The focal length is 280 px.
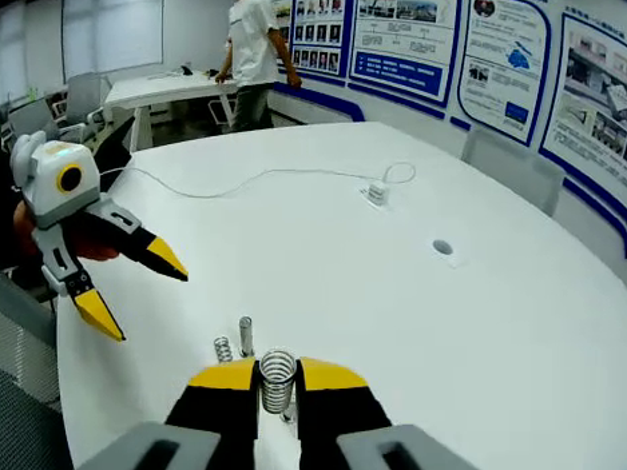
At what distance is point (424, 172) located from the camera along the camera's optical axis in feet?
2.479

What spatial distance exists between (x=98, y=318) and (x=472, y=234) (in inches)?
24.44

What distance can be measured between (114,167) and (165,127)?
117.87 inches

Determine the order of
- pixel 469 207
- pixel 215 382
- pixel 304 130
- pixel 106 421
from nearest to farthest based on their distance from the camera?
pixel 215 382 < pixel 106 421 < pixel 469 207 < pixel 304 130

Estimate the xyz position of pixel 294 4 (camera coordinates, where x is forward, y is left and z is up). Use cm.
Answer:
(279.6, 13.7, 302.5)

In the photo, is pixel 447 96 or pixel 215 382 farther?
pixel 447 96

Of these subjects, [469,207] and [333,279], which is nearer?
[333,279]

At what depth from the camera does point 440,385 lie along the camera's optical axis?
26.4 centimetres

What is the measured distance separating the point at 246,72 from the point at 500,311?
2006 mm

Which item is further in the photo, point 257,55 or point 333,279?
point 257,55

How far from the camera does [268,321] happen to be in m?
0.313

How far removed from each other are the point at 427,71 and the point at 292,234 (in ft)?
7.324

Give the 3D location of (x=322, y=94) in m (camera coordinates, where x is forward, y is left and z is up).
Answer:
(3.091, -0.149, 1.685)

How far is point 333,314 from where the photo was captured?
1.094 ft

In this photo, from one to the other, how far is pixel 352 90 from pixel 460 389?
297.8cm

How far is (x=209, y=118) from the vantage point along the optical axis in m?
2.305

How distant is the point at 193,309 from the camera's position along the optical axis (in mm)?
308

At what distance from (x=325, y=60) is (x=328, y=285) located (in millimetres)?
3215

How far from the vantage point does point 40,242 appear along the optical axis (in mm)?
157

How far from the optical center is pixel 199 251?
0.390 m

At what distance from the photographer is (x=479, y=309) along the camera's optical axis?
36.3cm

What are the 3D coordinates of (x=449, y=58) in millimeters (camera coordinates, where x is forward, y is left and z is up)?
(1702, -1117, 1353)

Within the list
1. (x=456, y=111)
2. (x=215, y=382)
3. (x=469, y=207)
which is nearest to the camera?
(x=215, y=382)
